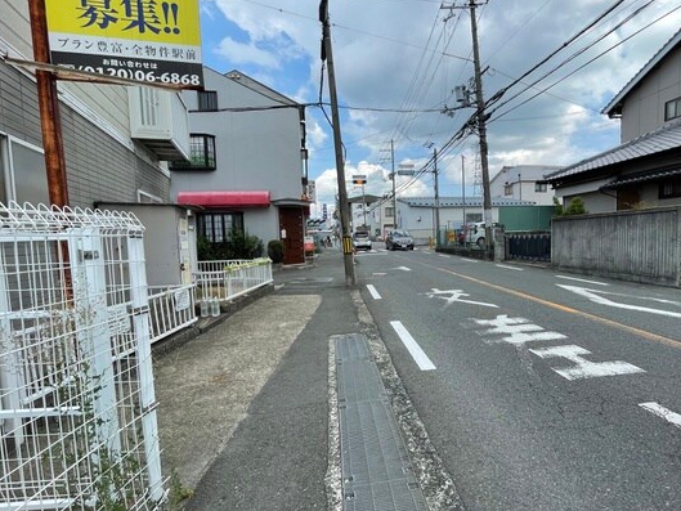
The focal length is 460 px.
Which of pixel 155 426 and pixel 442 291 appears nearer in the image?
pixel 155 426

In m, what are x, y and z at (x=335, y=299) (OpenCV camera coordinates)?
(-0.09, 1.10, 11.31)

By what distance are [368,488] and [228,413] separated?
5.97 feet

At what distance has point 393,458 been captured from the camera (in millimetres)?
3173

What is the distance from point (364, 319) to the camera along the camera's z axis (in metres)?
8.34

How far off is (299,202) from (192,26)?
18.3 metres

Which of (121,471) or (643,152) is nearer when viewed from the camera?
(121,471)

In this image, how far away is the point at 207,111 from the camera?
23.1 m

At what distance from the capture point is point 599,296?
30.8ft

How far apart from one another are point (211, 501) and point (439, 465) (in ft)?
4.84

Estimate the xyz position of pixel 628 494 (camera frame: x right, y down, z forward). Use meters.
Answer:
(1.68, 1.40, 2.46)

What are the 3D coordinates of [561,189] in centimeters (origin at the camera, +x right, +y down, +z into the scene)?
(1156, -340, 2284)

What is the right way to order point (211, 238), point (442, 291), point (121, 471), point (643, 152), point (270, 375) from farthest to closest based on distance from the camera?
point (211, 238) → point (643, 152) → point (442, 291) → point (270, 375) → point (121, 471)

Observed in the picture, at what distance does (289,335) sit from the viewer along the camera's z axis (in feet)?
24.4

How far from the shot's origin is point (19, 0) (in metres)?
6.23

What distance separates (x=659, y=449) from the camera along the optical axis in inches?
114

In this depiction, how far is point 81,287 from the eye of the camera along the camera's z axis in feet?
8.15

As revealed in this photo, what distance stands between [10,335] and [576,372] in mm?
4705

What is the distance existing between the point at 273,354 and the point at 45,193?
3.75m

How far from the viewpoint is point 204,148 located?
2293 centimetres

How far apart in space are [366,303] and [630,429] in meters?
7.31

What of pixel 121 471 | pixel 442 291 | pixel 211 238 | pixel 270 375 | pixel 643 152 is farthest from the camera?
pixel 211 238

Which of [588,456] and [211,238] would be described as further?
[211,238]
